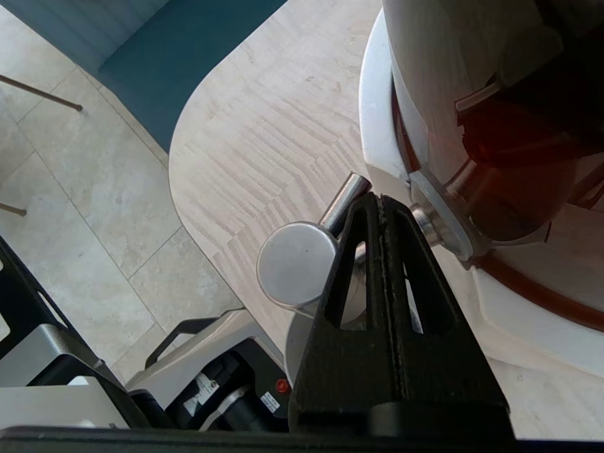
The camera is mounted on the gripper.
Q1. How far is the surface at <209, 288> from me, looking through this camera in meters?
A1. approx. 1.31 metres

Q2. For this photo, is the surface at <24, 223> or the surface at <1, 396> closer to the camera?
A2. the surface at <1, 396>

Q3. Seen from the camera, which is farther off, the surface at <136, 157> or the surface at <345, 115>?
A3. the surface at <136, 157>

Q4. How far into the scene is the surface at <107, 211>, counting from the camera in meters?
A4. approx. 1.53 metres

